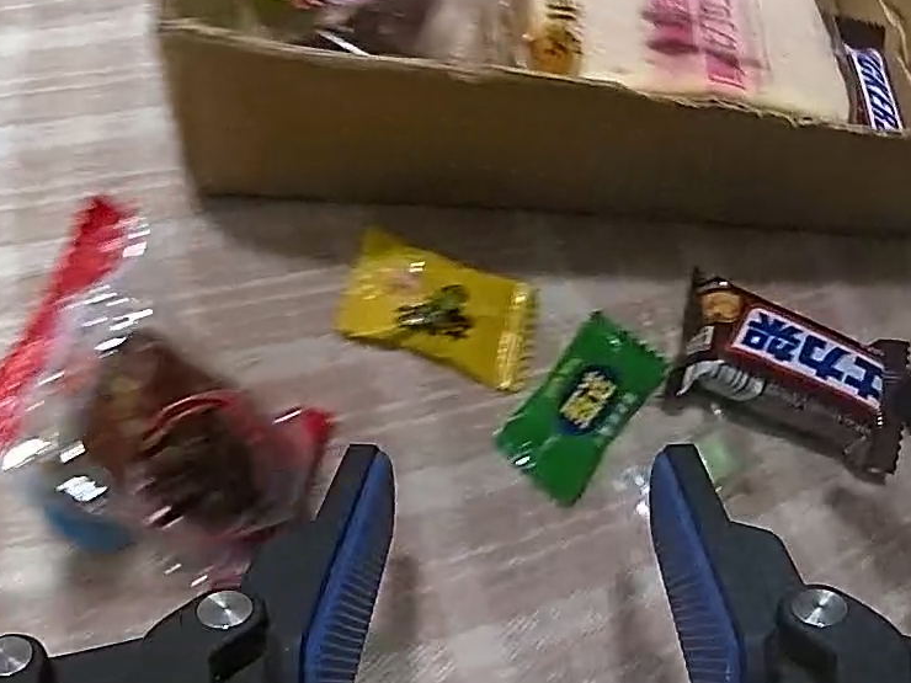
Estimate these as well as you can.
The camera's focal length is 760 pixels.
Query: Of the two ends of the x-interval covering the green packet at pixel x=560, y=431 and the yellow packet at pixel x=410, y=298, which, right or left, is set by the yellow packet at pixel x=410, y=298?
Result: left
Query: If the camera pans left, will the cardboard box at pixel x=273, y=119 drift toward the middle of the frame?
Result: yes
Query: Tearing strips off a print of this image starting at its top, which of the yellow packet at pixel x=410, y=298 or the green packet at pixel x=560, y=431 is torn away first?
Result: the yellow packet
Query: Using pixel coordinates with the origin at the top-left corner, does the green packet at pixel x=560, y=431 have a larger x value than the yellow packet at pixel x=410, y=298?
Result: yes
